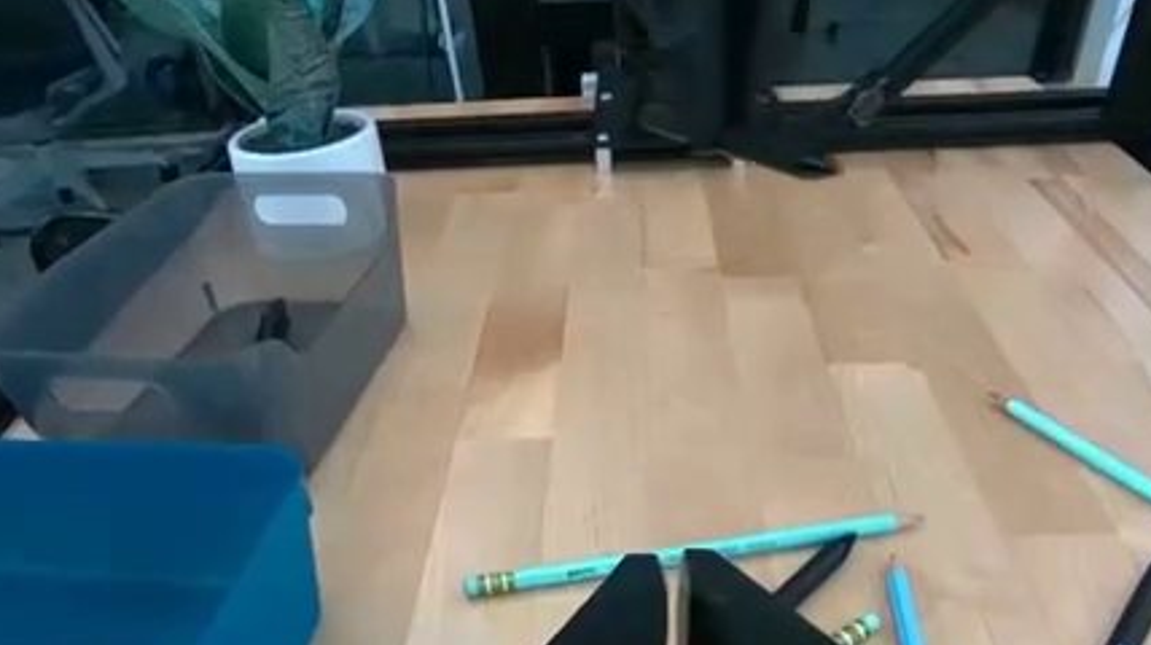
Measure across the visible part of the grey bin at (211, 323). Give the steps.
Actual size: about 18.6 cm
Edges: (6, 321), (402, 321)
Apparent size = 402 - 6 = 396 px
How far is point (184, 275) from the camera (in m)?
0.504
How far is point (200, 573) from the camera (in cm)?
35.4
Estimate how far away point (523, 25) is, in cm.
99.7
